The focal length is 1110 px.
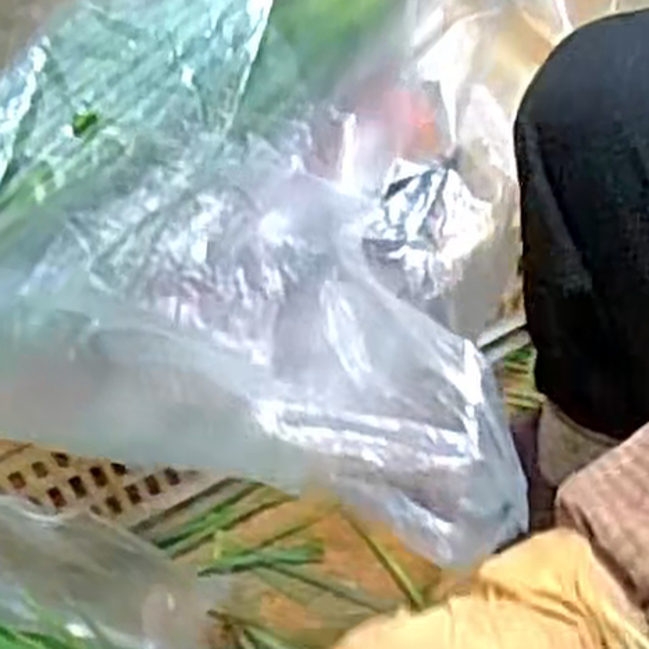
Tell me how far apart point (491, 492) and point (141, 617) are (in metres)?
0.331

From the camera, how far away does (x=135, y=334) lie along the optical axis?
503mm

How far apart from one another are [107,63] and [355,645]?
1.214 ft

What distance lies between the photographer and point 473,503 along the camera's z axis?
0.461m

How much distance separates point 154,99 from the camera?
2.013 ft

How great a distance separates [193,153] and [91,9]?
0.386ft

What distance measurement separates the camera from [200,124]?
602 mm

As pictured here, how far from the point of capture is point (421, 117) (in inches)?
27.96

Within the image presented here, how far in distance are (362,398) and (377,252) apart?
245 mm

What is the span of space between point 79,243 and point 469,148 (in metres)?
0.268

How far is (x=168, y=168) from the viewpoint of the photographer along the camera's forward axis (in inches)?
23.11

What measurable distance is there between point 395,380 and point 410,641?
113 mm

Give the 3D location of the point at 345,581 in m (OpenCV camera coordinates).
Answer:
(0.016, 0.192, 0.848)

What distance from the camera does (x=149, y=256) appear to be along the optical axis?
21.47 inches

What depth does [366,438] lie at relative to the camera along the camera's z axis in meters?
0.438

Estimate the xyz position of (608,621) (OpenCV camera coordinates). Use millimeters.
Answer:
(93, 96, 366)

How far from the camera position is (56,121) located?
0.611 metres

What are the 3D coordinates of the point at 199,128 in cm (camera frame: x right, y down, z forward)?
(-6.8, -10.7, 60.1)
